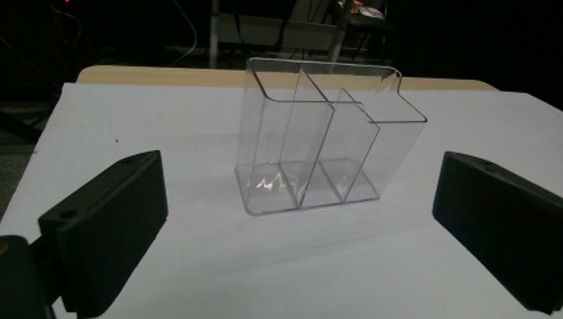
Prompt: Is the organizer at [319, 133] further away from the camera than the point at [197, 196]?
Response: no

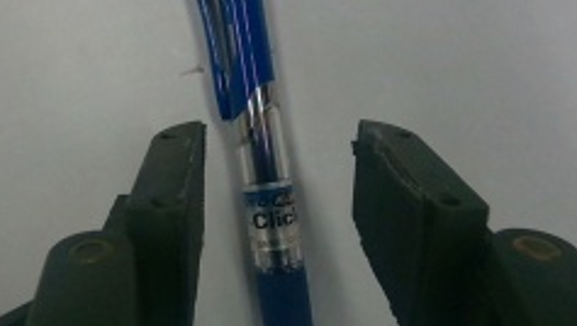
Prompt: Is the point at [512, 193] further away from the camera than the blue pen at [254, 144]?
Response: yes

